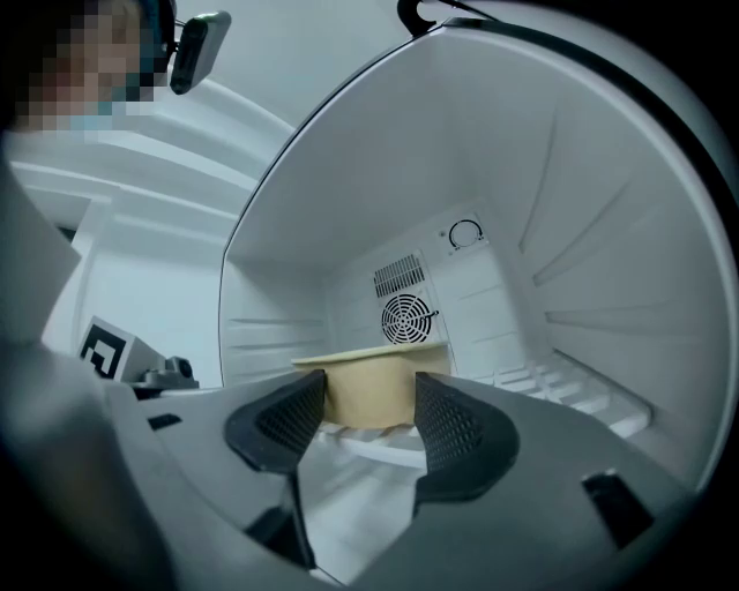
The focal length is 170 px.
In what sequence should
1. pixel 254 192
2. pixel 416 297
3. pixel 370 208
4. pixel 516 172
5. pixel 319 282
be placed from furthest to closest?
pixel 319 282 > pixel 416 297 > pixel 370 208 > pixel 254 192 > pixel 516 172

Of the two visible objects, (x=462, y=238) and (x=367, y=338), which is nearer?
(x=462, y=238)

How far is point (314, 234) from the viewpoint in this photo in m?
0.243

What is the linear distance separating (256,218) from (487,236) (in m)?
0.302

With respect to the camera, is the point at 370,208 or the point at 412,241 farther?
the point at 412,241

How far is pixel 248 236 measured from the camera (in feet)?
0.693

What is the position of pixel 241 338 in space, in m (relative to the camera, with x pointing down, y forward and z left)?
(0.072, 0.221, 0.191)

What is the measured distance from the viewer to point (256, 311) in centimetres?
25.4

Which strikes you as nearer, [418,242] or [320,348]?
[418,242]

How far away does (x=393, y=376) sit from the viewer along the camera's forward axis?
0.289 feet

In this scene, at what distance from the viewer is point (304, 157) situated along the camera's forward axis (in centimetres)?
13.4

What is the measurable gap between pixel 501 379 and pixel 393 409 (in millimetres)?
184

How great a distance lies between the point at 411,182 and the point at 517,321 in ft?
0.692

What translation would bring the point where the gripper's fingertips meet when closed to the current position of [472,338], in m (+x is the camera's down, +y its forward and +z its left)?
(0.010, 0.097, -0.140)

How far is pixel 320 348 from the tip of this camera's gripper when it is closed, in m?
0.244

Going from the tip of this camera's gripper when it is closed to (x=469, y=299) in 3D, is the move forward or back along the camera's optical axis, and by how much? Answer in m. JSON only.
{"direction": "forward", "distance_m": 0.106}

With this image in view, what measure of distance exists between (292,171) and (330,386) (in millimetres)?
189

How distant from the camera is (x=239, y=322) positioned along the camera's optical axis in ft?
0.743

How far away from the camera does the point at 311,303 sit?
0.344 m

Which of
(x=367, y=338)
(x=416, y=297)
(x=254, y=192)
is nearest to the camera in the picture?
(x=254, y=192)

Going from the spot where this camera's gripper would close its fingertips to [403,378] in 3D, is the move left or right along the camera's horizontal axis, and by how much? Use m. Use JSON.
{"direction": "right", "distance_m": 0.025}

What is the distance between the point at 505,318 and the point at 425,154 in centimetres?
21.0

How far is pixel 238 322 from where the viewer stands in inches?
8.88

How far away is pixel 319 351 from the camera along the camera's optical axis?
320 millimetres

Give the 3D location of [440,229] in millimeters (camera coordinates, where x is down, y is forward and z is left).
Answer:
(-93, 245, -106)

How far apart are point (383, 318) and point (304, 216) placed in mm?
195

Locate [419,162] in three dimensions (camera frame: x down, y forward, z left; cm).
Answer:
(-13.7, 15.8, -5.3)
